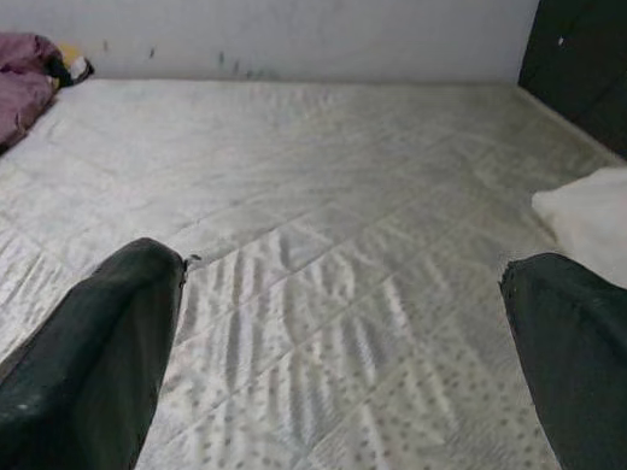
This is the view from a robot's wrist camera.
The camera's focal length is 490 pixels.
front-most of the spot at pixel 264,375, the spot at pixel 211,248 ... The spot at pixel 264,375
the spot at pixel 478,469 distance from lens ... 45 centimetres
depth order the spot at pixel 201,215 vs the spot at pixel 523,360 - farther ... The spot at pixel 201,215
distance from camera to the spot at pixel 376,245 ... 74 centimetres
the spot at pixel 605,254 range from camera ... 65 centimetres
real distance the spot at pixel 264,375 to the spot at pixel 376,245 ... 29 centimetres
